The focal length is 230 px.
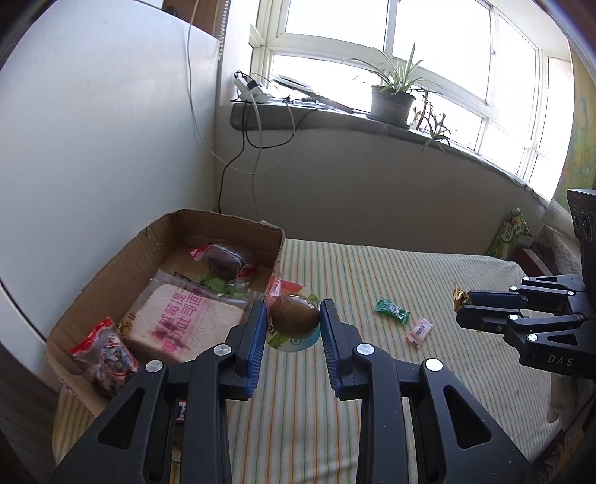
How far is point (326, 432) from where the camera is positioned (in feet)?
0.476

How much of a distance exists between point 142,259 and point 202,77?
437 millimetres

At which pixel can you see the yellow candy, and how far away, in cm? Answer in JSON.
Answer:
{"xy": [461, 296], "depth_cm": 14.3}

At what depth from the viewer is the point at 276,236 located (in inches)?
10.84

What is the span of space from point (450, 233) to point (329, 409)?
0.832 metres

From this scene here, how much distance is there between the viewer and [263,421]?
15.0 cm

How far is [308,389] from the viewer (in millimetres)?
180

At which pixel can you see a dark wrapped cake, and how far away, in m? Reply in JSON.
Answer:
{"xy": [227, 260], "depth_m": 0.255}

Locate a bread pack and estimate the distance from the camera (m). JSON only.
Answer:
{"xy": [183, 319], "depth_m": 0.178}

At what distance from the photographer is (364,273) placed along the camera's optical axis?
319 mm

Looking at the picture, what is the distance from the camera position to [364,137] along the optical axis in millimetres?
561

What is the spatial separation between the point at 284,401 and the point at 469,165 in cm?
85.3

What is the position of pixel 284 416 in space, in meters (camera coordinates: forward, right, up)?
(0.156, -0.007, -0.143)

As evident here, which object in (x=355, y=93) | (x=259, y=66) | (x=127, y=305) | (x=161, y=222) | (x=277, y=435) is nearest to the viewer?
(x=277, y=435)

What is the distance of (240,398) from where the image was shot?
0.066 metres

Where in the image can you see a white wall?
(93, 148)

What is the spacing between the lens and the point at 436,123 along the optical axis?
43.0cm

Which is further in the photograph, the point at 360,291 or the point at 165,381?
the point at 360,291

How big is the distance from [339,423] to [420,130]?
76.5 centimetres

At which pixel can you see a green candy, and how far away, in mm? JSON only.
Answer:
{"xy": [391, 311], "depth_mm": 258}

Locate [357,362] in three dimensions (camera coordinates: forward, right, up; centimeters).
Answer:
(7.5, 2.4, -4.3)

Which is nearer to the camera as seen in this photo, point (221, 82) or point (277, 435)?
point (277, 435)

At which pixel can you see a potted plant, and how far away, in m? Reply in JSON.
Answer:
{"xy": [391, 100], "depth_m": 0.518}
